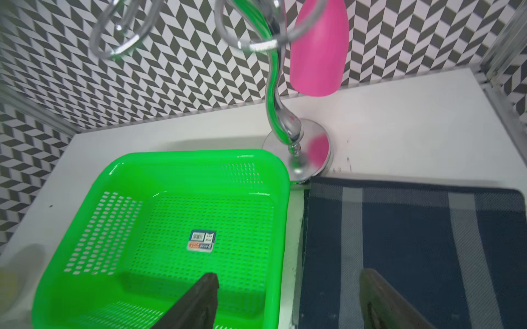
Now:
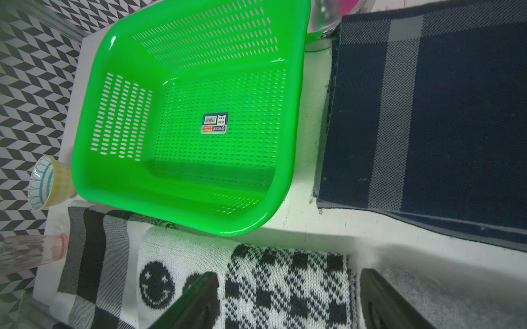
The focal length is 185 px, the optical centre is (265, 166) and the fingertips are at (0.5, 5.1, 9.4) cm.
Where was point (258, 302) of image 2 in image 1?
out of view
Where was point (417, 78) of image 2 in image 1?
[364, 231]
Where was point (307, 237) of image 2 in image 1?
out of view
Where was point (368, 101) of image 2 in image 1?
[332, 243]
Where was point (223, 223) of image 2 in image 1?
out of view
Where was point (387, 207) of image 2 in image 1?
out of view
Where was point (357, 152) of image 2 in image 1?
[327, 289]
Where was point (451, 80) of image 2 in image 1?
[385, 238]
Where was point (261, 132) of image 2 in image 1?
[245, 254]
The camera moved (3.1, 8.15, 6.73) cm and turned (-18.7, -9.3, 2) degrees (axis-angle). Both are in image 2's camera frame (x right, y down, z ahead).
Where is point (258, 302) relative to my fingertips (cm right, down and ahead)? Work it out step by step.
Match in image 1: out of view, so can't triangulate
Depth ≈ 21.3 cm
Right of the camera ≈ -0.8 cm
Down from the camera ≈ 14.6 cm
From the fingertips = (right, down, depth) - fingertips = (-0.8, 14.6, 21.3) - (0.5, 5.1, 9.4) = (-1.3, 9.5, 11.9) cm
Between the fingers? no
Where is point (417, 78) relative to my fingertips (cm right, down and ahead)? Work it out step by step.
Match in image 1: (364, 231)
Lens distortion: small, but non-square pixels can throw off triangulation
Depth ≈ 19.3 cm
Right of the camera ≈ 15.9 cm
Down from the camera ≈ -8.7 cm
From the fingertips = (right, down, depth) - fingertips = (15.9, -8.7, 19.3) - (0.5, 5.1, 9.4) = (15.4, -13.8, 9.9) cm
Between the fingers? no
